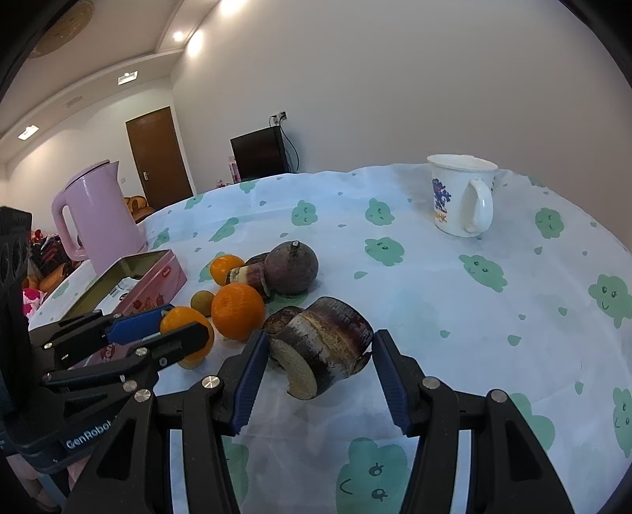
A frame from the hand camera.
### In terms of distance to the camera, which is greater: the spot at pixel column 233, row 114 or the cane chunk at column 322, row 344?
spot at pixel column 233, row 114

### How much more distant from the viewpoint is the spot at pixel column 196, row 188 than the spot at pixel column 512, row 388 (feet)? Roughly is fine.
12

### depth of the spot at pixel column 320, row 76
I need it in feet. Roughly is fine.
4

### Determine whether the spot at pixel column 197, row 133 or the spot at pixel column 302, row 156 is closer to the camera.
spot at pixel column 302, row 156

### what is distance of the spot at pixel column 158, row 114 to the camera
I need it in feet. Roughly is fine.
9

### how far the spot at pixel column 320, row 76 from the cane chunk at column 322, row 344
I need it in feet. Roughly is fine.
6

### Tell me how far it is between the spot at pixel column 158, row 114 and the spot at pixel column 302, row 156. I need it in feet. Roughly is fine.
11

